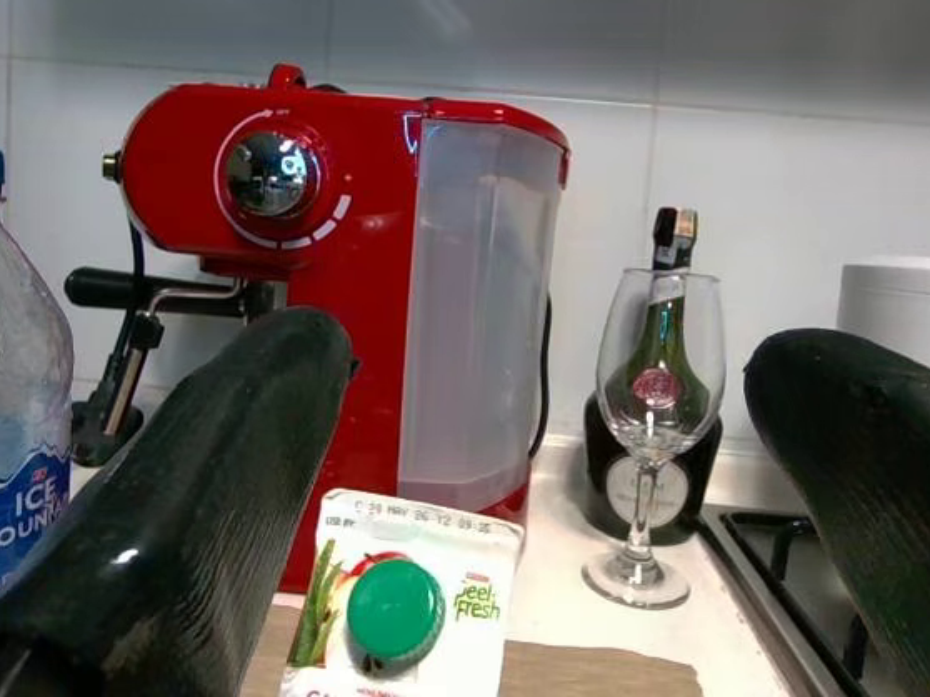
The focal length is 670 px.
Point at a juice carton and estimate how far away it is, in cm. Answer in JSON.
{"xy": [404, 616], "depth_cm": 20.4}
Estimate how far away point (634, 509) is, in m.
0.458
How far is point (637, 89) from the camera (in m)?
0.573
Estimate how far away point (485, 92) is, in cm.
57.7
